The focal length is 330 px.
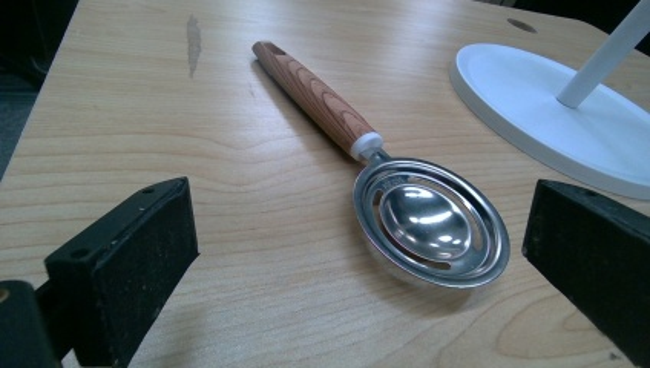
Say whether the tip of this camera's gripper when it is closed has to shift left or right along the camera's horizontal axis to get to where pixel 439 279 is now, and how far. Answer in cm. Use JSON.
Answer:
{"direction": "right", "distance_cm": 3.4}

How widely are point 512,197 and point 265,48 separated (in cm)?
18.2

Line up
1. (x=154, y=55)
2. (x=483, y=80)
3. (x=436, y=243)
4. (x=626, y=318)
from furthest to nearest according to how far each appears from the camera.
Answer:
(x=483, y=80) → (x=154, y=55) → (x=436, y=243) → (x=626, y=318)

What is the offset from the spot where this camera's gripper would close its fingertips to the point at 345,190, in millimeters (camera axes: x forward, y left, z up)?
(55, 0, -1)

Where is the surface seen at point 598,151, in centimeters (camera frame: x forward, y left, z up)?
(24.3, -20.2, 2.5)

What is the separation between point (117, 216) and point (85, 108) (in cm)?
13.0

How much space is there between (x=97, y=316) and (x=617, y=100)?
17.41 inches

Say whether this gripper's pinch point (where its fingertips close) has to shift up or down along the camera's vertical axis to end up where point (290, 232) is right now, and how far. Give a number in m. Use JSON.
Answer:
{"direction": "down", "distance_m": 0.018}

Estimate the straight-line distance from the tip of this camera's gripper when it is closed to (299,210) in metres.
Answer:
0.05

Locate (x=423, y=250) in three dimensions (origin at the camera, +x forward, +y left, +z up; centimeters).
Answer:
(13.7, -4.1, -2.7)

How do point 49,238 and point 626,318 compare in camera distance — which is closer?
point 626,318

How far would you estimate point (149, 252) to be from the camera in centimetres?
6.9

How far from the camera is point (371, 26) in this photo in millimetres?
335

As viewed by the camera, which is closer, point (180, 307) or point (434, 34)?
point (180, 307)

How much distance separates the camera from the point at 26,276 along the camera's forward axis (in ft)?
0.35

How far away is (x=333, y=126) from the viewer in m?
0.18

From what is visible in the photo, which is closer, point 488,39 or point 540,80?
point 540,80

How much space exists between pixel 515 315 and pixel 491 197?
0.236ft

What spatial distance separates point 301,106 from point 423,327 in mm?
134

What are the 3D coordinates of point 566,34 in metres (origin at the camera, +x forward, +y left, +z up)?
(0.533, -0.389, 0.242)

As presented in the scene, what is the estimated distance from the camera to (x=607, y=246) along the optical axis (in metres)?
0.06

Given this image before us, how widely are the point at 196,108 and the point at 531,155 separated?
0.22 meters

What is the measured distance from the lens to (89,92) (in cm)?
17.2

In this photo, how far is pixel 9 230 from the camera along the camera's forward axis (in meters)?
0.11

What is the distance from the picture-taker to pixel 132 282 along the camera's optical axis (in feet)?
0.21

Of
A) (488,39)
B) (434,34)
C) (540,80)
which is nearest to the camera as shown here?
(540,80)

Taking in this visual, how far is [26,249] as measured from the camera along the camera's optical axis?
0.11 m
